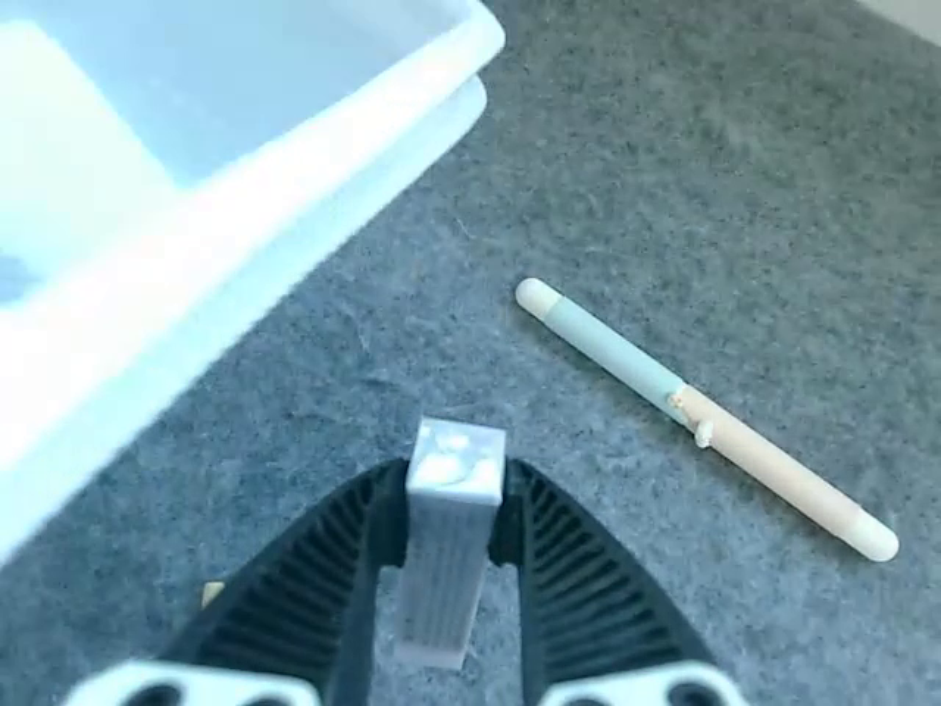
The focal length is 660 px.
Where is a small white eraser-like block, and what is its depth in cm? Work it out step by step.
Pixel: (459, 459)
Edge pixels: (408, 539), (487, 551)
Size in pixels = √((487 - 408)² + (551 - 539)²) = 80 px
Physical size ≈ 1.5 cm
Distance from the camera = focal length × physical size / size in pixels = 660 × 1.5 / 80 = 12.4 cm
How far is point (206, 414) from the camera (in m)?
0.206
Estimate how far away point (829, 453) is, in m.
0.228
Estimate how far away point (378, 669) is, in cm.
18.2
